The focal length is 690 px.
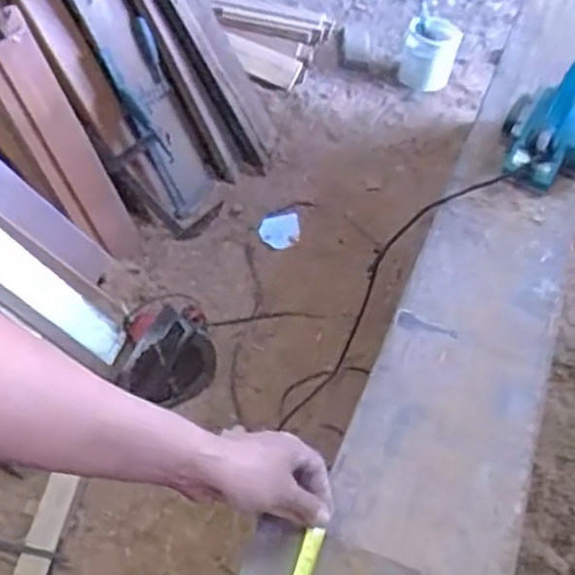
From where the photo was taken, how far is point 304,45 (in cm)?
239.1

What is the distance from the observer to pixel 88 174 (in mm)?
1685

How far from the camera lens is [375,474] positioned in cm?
72.8

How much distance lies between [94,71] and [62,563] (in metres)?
1.112

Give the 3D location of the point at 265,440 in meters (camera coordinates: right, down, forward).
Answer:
(-0.019, 0.132, 0.598)

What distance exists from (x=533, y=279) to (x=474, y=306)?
0.102 metres

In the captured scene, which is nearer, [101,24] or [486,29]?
[101,24]

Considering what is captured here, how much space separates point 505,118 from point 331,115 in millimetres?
1235

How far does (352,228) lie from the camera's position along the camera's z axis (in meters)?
1.972

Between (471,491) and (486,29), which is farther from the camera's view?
(486,29)

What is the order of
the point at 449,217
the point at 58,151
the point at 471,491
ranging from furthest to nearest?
the point at 58,151
the point at 449,217
the point at 471,491

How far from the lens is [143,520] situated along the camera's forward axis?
53.96 inches

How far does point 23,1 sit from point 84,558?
3.967 ft

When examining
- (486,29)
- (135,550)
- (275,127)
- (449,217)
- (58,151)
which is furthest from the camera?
(486,29)

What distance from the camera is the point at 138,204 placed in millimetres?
1782

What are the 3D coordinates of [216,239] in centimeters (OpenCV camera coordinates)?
(-18.9, -12.9, 184.9)

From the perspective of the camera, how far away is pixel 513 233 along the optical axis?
1008 mm

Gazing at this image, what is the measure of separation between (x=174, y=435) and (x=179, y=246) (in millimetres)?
1323

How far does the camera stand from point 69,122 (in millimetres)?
1659

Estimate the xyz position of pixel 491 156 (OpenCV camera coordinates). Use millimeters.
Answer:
(323, -208, 1102)

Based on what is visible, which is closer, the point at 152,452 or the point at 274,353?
the point at 152,452

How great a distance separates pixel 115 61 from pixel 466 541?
56.16 inches

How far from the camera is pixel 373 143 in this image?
2.219 metres
